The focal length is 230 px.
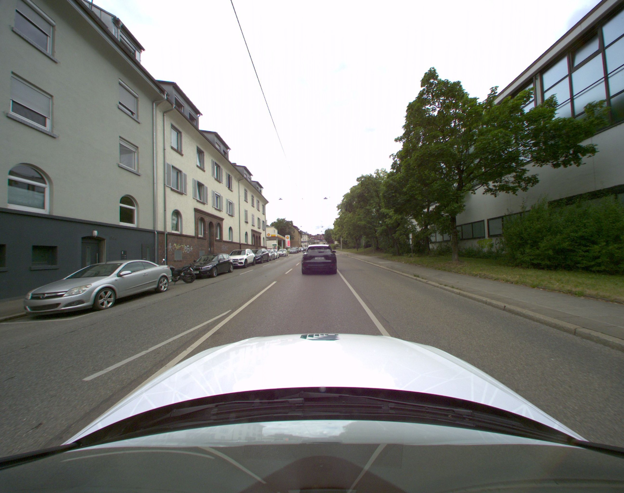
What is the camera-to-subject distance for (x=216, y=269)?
46.8 ft

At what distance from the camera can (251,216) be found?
36.7 metres

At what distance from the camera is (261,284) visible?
33.0 ft

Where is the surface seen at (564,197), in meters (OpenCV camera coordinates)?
(10.63, -2.02, 9.98)

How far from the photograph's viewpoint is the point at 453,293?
7.25 meters

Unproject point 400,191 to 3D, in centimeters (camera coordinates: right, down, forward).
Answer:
(497, -310, 1375)

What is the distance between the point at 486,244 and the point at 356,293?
1524 cm

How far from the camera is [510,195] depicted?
1507cm

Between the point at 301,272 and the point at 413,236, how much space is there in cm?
1089

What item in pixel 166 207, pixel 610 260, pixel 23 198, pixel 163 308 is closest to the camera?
pixel 163 308

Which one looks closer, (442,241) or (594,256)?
(594,256)

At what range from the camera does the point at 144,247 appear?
1379 cm

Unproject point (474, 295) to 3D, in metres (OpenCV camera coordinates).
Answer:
(4.33, 1.35, 6.40)

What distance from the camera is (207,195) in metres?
22.4

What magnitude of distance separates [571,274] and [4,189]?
1914 centimetres

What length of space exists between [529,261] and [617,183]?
193 inches

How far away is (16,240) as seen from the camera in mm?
8070

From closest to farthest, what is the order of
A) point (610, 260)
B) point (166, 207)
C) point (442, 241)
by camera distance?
point (610, 260)
point (166, 207)
point (442, 241)

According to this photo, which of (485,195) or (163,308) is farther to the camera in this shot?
(485,195)

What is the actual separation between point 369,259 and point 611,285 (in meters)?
17.4

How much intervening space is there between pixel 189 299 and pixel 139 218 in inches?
375

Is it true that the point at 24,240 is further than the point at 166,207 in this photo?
No

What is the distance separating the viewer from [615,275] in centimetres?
740
